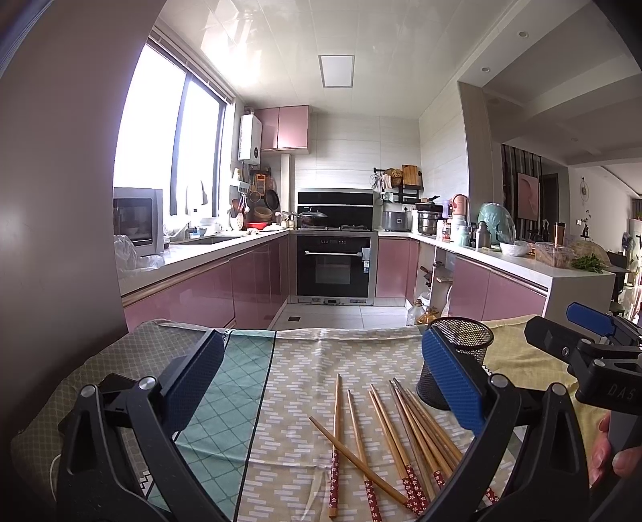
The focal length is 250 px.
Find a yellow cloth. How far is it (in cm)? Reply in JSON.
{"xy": [511, 355], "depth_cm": 32.2}
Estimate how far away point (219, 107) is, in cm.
203.2
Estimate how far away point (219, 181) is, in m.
2.236
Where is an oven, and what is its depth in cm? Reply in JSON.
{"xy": [335, 265], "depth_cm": 250.8}
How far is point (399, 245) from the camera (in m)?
2.422
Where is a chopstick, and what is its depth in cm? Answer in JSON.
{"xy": [355, 427], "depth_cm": 22.8}
